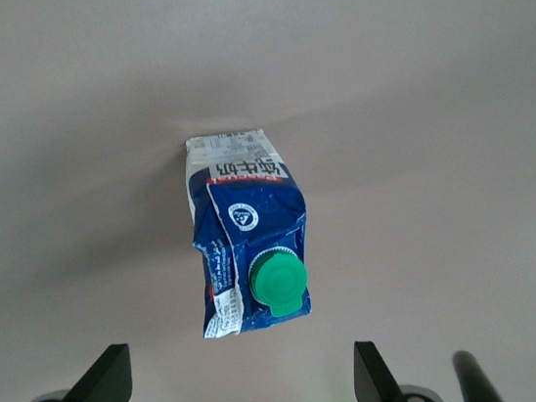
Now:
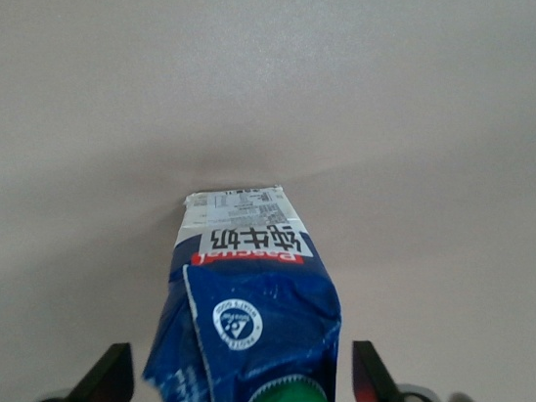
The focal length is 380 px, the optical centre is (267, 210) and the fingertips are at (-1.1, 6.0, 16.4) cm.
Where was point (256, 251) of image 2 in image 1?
[250, 175]
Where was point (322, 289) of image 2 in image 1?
[293, 195]
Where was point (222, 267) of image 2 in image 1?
[230, 185]
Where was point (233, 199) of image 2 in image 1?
[225, 141]
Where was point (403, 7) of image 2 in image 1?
out of view
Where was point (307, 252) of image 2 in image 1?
[284, 175]
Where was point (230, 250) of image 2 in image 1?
[232, 175]
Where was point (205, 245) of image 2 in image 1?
[214, 173]
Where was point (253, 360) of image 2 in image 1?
[254, 235]
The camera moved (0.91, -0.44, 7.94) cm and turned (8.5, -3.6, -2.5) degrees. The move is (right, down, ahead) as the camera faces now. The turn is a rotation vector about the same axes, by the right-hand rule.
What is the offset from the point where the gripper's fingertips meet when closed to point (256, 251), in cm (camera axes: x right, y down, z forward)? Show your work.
Same point in image 1: (250, 175)
Lens distortion: small
Corrected for the turn = (250, 175) rotated by (-8.5, 3.6, 2.5) degrees = (274, 231)
Disparity in y = 231 - 251 = -20 px
Pixels from centre = 231 - 210 = 21 px
Depth = (focal length * move down - pixels from centre * move ahead) / disparity = (380 * (-0.44) - 21 * 7.94) / (-20) = (-167.2 - 166.74) / (-20) = -333.94 / (-20) = 16.7 cm
Right of the camera = (x - centre x) * depth / focal length = (256 - 267) * 16.7 / 380 = -0.5 cm
Down from the camera = (y - centre y) * depth / focal length = (251 - 210) * 16.7 / 380 = 1.8 cm
From the fingertips = (right, down, depth) - fingertips = (-0.5, 1.8, 16.7) - (-1.1, 6.0, 16.4) = (0.6, -4.2, 0.3) cm
Is that point where the fingertips would close? no
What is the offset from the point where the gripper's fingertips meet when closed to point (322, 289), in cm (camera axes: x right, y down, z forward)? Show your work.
Same point in image 1: (293, 195)
Lens distortion: small
Corrected for the turn = (293, 195) rotated by (-8.5, 3.6, 2.5) degrees = (317, 253)
Disparity in y = 253 - 289 = -36 px
Pixels from centre = 253 - 210 = 43 px
Depth = (focal length * move down - pixels from centre * move ahead) / disparity = (380 * (-0.44) - 43 * 7.94) / (-36) = (-167.2 - 341.42) / (-36) = -508.62 / (-36) = 14.1 cm
Right of the camera = (x - centre x) * depth / focal length = (322 - 267) * 14.1 / 380 = 2.0 cm
Down from the camera = (y - centre y) * depth / focal length = (289 - 210) * 14.1 / 380 = 2.9 cm
From the fingertips = (right, down, depth) - fingertips = (2.0, 2.9, 14.1) - (-1.1, 6.0, 16.4) = (3.1, -3.1, -2.3) cm
Is that point where the fingertips would close? no
